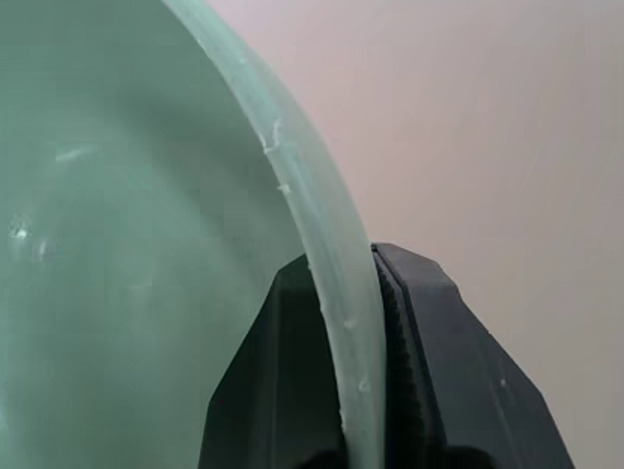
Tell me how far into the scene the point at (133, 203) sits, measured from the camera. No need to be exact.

12 cm

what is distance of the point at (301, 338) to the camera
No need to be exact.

7 cm

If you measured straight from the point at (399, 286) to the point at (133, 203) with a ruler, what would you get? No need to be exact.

7 cm

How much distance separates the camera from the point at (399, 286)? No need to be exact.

7 cm

